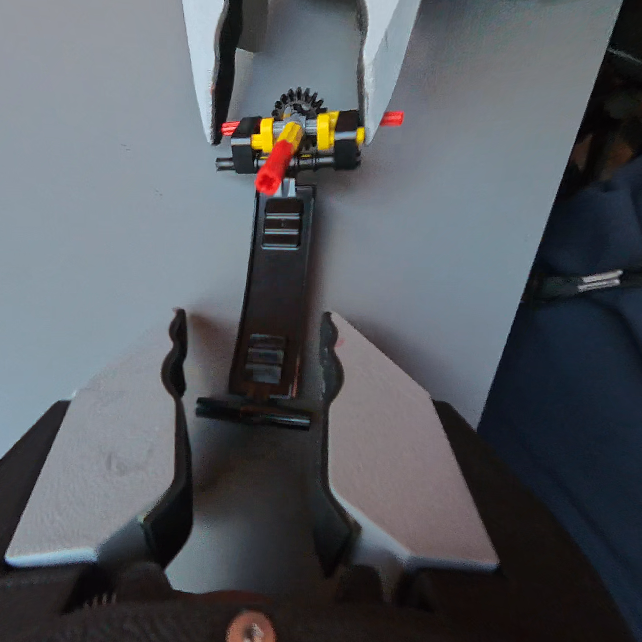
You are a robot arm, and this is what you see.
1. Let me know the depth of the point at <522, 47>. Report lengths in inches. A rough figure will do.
about 11 in
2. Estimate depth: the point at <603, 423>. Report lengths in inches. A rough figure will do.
about 9 in
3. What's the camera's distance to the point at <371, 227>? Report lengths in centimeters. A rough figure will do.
about 20 cm
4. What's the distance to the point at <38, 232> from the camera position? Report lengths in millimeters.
about 145 mm
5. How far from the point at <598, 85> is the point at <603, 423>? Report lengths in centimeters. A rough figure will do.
about 108 cm
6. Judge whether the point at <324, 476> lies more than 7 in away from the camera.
no
